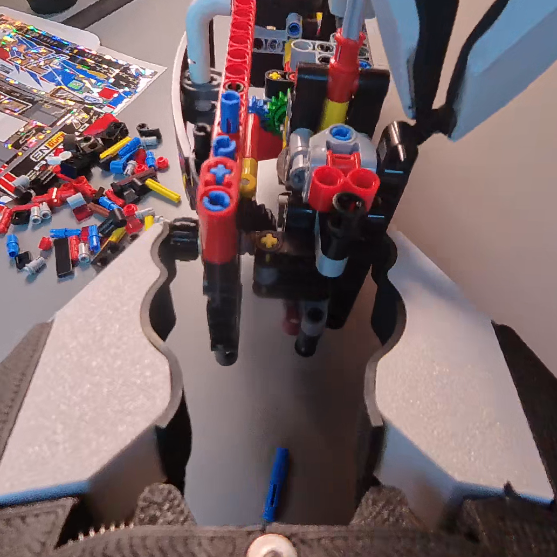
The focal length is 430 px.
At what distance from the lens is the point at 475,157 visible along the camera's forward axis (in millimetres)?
243

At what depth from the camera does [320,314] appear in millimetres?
135

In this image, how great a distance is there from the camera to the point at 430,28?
0.263ft

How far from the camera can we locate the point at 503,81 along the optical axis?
3.24 inches

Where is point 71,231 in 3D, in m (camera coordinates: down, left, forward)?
(-0.026, 0.111, 0.229)

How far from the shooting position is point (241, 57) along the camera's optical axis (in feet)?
0.407

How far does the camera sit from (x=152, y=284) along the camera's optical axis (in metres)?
0.102

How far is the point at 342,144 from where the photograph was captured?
0.105 m

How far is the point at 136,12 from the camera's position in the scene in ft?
1.195

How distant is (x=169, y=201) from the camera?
0.795 feet
